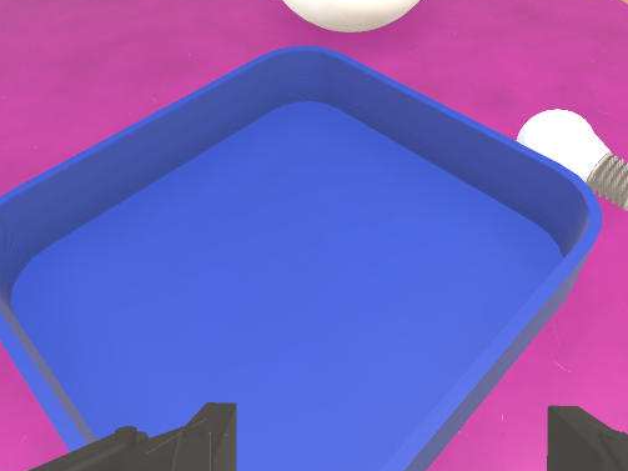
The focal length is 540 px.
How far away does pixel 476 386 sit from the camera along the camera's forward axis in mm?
217

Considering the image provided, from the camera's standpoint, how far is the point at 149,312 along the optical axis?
0.298m

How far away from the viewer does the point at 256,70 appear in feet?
1.215

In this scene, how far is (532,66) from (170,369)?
1.167ft

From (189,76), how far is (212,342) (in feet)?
0.830

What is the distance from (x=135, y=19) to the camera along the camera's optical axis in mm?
513

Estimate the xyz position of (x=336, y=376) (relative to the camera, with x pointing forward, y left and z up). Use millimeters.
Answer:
(268, -11, -68)

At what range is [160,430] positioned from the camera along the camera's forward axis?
0.257 metres

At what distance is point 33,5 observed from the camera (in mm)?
543

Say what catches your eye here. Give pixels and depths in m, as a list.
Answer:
- bulb (584, 155): 0.307 m
- tray (284, 276): 0.307 m

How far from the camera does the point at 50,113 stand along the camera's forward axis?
42.4 centimetres

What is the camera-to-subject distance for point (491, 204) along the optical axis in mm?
332

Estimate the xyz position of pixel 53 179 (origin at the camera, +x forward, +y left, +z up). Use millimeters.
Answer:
(308, 148, 32)

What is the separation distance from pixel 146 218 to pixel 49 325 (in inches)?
3.27

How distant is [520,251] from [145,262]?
217 mm
